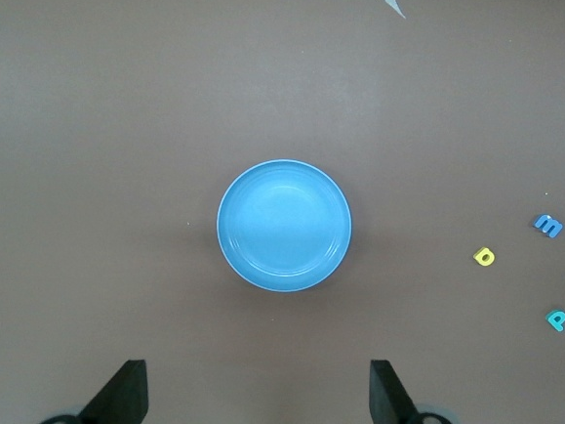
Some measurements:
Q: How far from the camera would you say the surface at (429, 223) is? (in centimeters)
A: About 56.9 cm from the camera.
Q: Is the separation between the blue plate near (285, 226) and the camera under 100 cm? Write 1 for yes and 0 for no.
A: 1
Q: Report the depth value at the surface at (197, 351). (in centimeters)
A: The surface at (197, 351) sits about 61.3 cm away.
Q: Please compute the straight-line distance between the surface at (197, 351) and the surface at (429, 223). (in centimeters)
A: Looks like 42.2 cm.
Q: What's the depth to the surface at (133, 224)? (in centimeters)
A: That's 58.9 cm.
